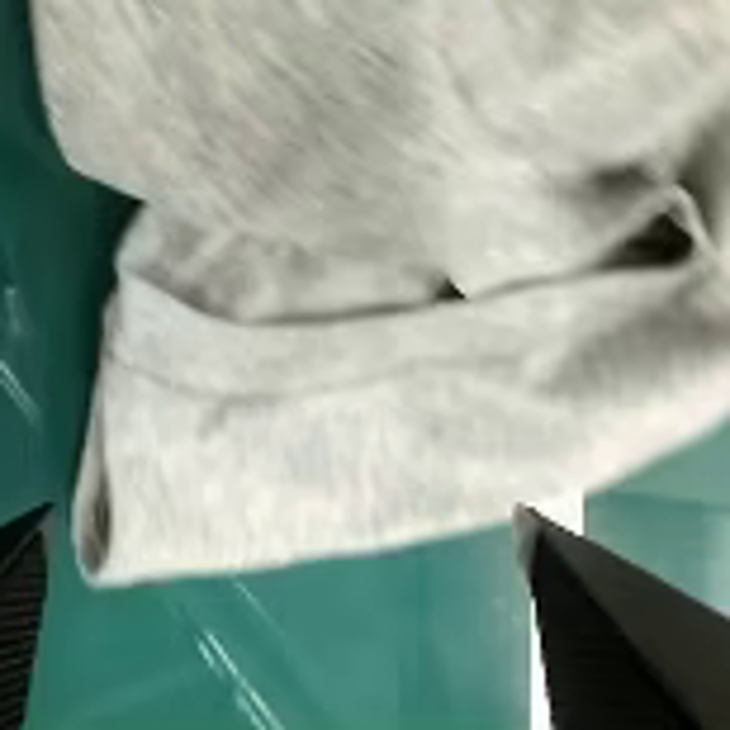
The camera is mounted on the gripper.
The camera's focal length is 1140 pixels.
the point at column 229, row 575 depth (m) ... 0.250
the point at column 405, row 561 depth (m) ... 0.282
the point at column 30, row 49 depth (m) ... 0.185
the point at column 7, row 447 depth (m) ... 0.208
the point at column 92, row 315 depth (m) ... 0.209
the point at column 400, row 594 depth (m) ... 0.286
